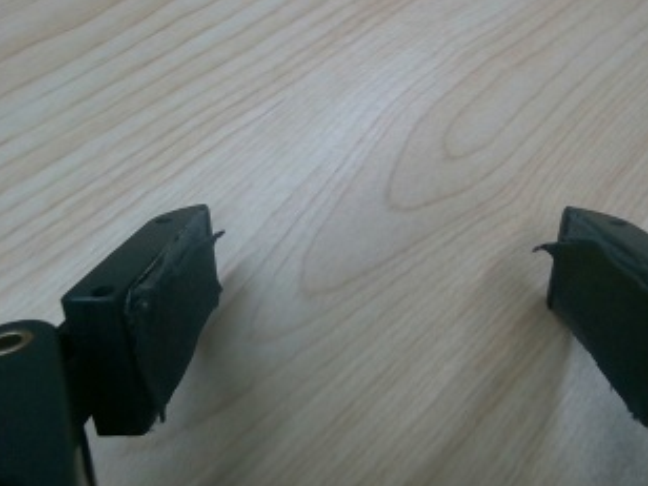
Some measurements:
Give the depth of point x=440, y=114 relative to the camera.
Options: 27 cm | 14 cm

14 cm

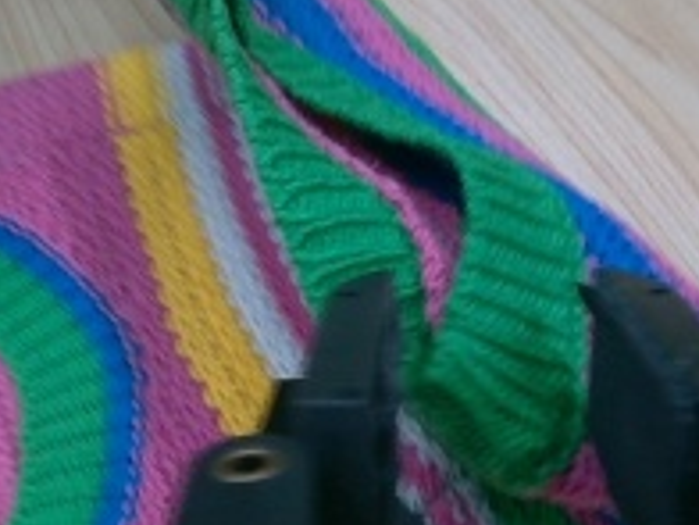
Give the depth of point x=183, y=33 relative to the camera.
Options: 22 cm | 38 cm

22 cm

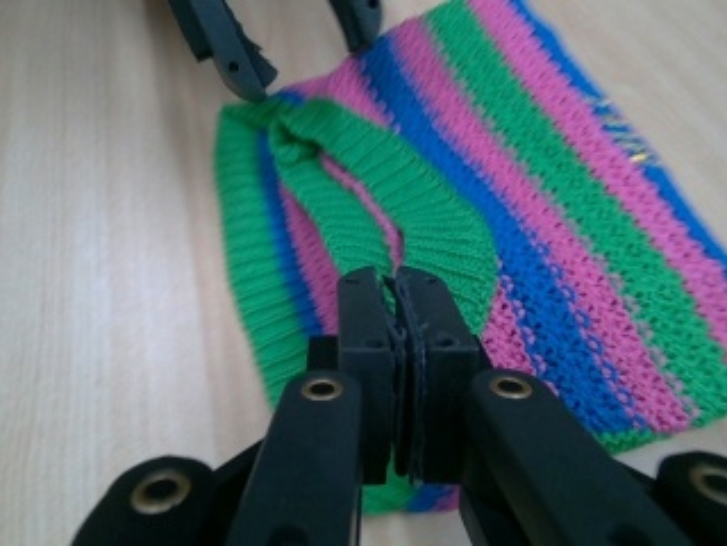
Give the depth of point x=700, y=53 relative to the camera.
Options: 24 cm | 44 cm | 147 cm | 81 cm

24 cm

